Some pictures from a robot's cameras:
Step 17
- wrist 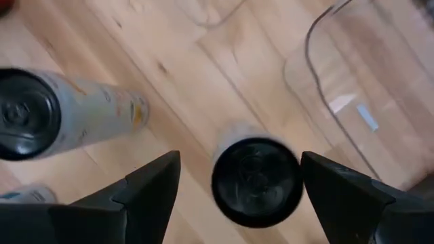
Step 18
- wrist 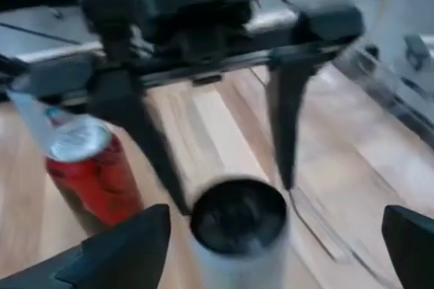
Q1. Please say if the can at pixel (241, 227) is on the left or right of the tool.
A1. Left.

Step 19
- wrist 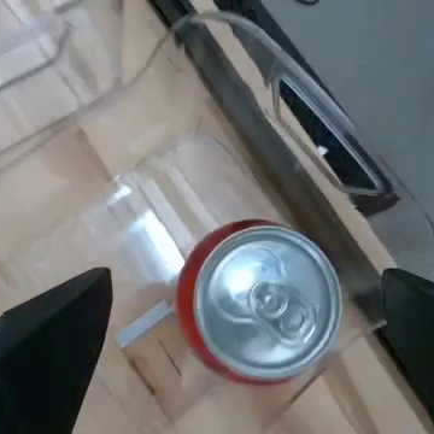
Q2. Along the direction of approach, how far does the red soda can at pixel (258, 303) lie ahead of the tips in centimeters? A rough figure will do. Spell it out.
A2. Two centimetres.

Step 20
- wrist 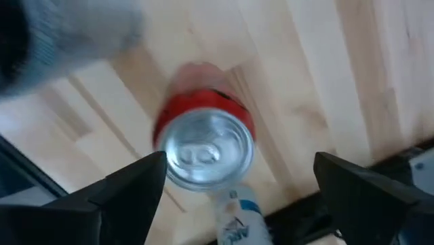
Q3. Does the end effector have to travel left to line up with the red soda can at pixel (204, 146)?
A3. Yes.

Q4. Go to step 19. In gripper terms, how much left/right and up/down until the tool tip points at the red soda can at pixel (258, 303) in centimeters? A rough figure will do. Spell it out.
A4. Right one centimetre; down two centimetres.

